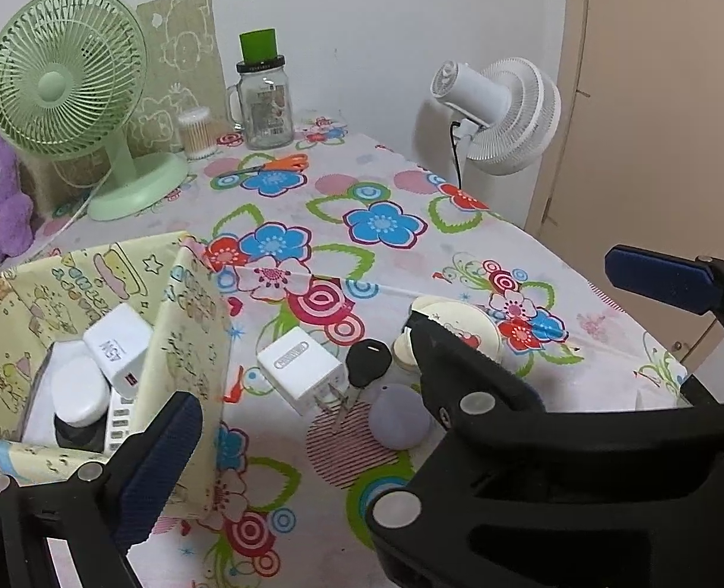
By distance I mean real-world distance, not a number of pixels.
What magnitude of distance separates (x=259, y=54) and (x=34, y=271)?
1.327 feet

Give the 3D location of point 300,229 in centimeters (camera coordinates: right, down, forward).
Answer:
(-6.2, -6.5, 36.4)

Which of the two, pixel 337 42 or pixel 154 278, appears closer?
pixel 154 278

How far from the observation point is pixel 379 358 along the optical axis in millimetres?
253

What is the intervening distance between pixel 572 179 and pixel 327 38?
0.963 metres

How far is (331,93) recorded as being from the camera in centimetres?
65.5

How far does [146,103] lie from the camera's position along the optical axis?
1.535 feet

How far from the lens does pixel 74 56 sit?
0.734 ft

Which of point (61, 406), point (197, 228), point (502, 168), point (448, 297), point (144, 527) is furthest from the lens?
point (502, 168)

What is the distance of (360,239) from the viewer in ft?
1.153

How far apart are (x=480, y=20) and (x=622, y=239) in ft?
2.743

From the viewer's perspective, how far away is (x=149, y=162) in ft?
1.549

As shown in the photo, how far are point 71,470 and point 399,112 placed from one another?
860mm

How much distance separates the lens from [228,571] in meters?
0.152

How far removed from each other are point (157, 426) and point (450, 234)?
0.323 m

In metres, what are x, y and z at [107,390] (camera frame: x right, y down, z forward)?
(-0.168, 0.065, 0.194)

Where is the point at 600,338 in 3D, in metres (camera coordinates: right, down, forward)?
(0.203, 0.038, 0.261)

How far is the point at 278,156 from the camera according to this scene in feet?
1.625

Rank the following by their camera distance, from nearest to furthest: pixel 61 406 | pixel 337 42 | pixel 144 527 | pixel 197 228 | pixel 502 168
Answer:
pixel 144 527
pixel 61 406
pixel 197 228
pixel 337 42
pixel 502 168

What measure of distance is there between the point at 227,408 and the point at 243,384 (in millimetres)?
21

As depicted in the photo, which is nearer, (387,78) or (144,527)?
(144,527)

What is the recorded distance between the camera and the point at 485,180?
3.719ft

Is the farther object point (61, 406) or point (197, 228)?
point (197, 228)
